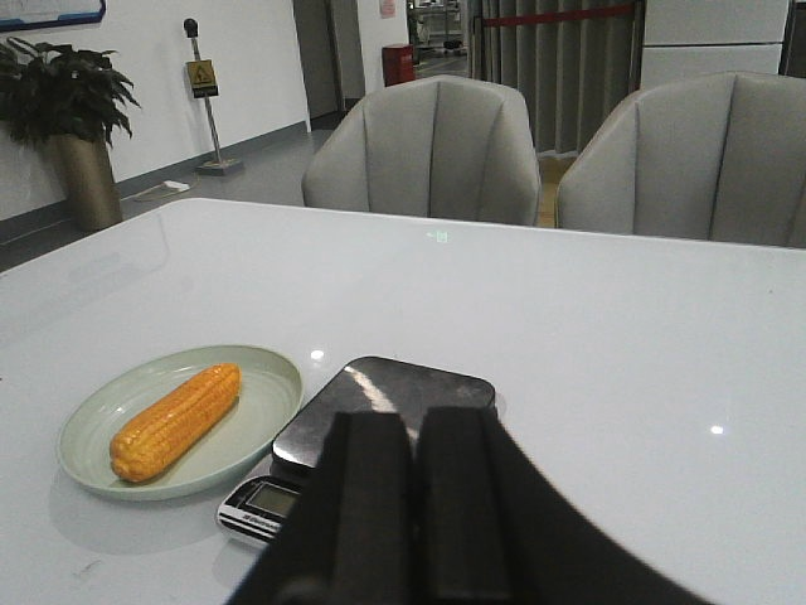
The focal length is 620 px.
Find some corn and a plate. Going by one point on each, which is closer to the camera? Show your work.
Corn: pixel (164, 431), depth ≈ 47.8 cm
Plate: pixel (270, 400), depth ≈ 55.9 cm
Comparison: 47.8 < 55.9
Answer: corn
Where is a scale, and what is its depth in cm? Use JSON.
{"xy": [373, 383], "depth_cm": 51.8}
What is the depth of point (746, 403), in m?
0.522
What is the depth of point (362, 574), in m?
0.070
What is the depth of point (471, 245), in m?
0.884
